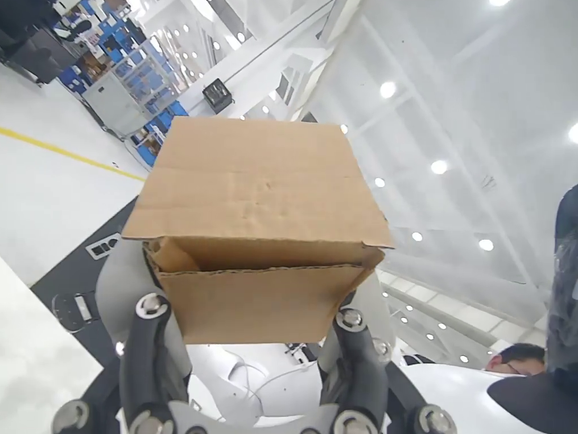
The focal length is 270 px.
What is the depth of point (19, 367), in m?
0.510
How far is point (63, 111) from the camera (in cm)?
401.6
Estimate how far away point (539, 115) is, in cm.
371.5
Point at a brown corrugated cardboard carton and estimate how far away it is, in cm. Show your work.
Pixel: (260, 222)
Edge pixels: (123, 230), (388, 230)
Apparent size = 388 - 123 = 265 px
Actual size: about 8.4 cm
Distance from the camera = focal length * actual size / apparent size = 270 * 8.4 / 265 = 8.6 cm
